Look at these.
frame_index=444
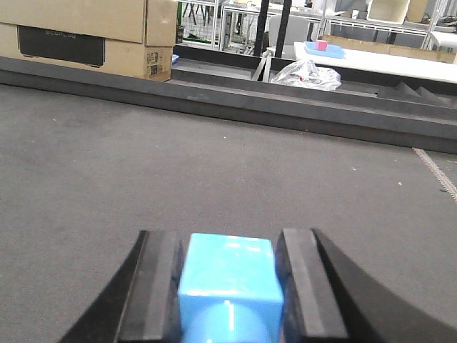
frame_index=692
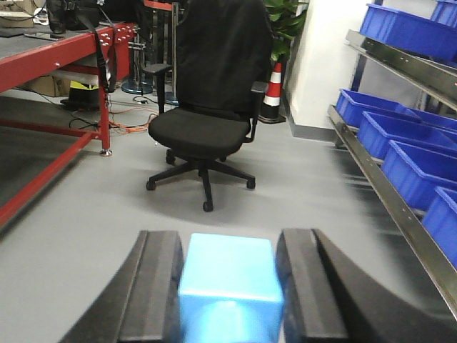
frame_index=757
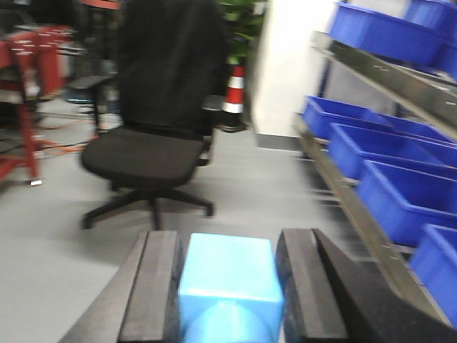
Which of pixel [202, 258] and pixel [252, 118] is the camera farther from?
pixel [252, 118]
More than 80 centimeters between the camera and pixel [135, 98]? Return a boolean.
true
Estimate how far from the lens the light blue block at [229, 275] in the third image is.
around 10 centimeters
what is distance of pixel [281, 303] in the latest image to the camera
around 9 centimeters
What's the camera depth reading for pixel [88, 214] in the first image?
around 55 centimeters
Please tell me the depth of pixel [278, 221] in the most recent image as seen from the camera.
around 183 centimeters
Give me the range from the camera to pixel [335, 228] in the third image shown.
around 183 centimeters
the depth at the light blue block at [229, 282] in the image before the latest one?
around 9 centimeters
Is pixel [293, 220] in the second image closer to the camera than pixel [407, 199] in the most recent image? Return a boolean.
false
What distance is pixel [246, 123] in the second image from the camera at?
around 197 centimeters
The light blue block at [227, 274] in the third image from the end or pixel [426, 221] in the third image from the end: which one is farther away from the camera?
pixel [426, 221] in the third image from the end
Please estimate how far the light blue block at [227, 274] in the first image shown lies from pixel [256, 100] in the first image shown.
around 83 centimeters
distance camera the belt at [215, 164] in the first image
around 73 centimeters
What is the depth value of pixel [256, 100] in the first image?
around 90 centimeters
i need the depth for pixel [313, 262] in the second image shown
around 10 centimeters
